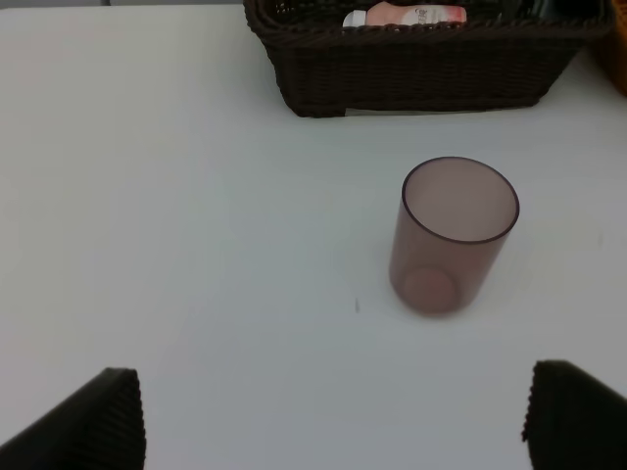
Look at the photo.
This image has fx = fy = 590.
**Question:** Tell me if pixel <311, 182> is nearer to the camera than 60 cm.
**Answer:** Yep.

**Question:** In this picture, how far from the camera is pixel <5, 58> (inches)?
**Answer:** 22.0 in.

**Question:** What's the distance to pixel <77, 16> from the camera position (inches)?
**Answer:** 23.9 in.

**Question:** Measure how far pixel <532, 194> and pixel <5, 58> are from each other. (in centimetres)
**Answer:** 49.0 cm.

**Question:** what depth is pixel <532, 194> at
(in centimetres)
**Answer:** 48.5 cm.

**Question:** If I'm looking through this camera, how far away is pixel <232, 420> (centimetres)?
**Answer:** 36.0 cm.

